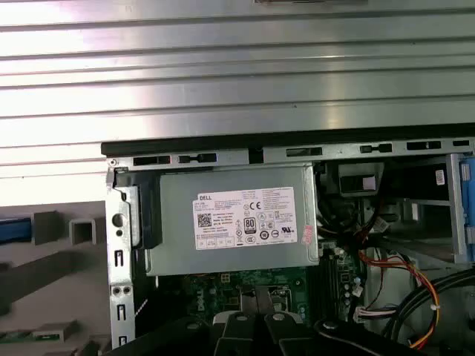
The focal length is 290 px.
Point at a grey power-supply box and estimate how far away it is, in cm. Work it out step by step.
Location: (243, 218)
Endpoints: (162, 224), (315, 213)
Apparent size = sqrt((315 - 162)**2 + (224 - 213)**2) = 153 px
Physical size ~ 11.6 cm
Depth = focal length * physical size / apparent size = 290 * 11.6 / 153 = 22.0 cm
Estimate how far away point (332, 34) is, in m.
0.391
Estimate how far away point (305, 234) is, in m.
0.223
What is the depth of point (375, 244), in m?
0.333
